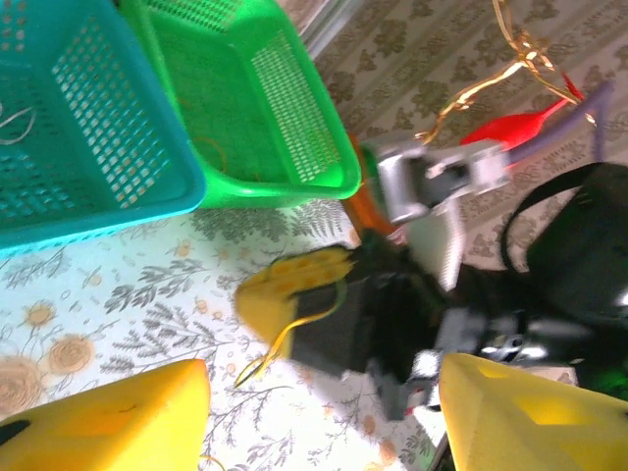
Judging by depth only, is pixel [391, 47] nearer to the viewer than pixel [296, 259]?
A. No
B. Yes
A

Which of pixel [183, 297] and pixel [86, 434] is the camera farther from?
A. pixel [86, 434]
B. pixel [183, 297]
B

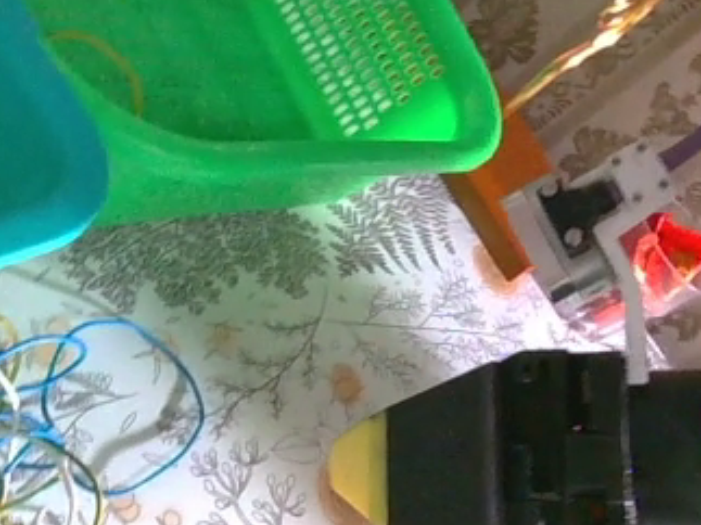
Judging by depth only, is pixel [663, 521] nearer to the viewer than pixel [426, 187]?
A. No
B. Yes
B

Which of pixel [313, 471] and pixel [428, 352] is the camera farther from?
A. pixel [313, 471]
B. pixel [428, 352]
B

